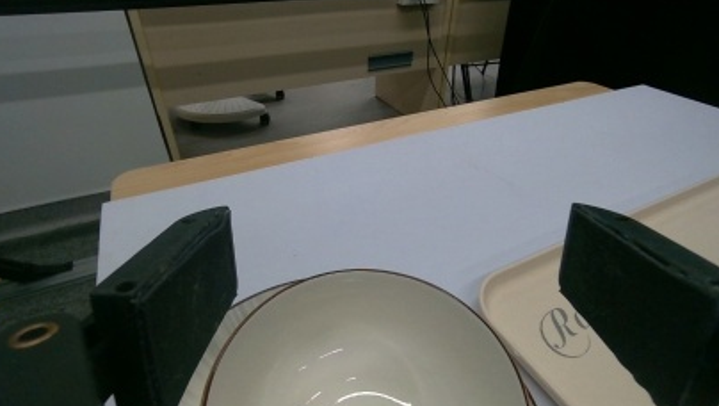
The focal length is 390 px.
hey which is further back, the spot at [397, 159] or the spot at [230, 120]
The spot at [230, 120].
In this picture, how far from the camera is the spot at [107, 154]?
About 4.0ft.
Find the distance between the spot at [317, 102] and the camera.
About 6.7ft.
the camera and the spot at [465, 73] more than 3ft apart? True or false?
True.
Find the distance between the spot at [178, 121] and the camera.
About 5.9ft.
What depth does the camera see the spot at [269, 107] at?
About 6.4ft.
